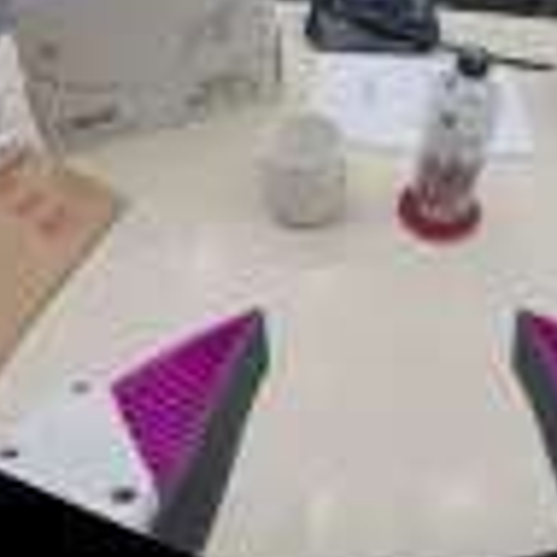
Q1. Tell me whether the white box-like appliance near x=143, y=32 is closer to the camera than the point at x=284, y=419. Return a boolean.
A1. False

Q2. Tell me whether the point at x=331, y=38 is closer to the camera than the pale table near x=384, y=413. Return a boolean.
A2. False

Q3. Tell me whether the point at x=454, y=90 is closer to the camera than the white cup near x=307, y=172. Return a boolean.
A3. True

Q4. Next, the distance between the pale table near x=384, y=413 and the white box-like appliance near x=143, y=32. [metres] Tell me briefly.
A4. Straight-line distance, the pale table near x=384, y=413 to the white box-like appliance near x=143, y=32: 0.452 metres.

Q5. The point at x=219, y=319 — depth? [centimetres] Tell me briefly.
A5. In this image, the depth of the point at x=219, y=319 is roughly 47.7 centimetres.

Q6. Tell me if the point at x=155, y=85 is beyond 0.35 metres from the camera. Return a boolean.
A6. True

